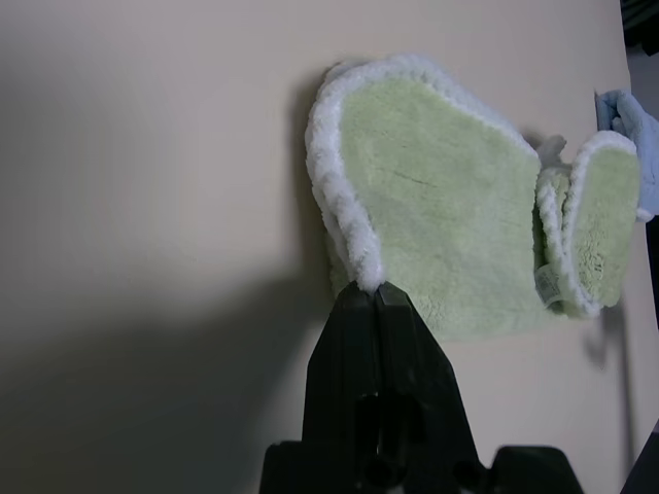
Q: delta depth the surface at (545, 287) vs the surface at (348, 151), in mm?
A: Around 114mm deeper.
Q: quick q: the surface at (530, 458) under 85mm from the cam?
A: yes
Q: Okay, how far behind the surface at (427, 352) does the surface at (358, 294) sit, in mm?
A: 22mm more distance.
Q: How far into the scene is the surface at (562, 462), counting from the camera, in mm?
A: The camera is 60mm from the surface at (562, 462).
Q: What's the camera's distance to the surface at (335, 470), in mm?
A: About 58mm from the camera.
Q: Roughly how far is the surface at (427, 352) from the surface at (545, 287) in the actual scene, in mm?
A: It comes to 189mm.
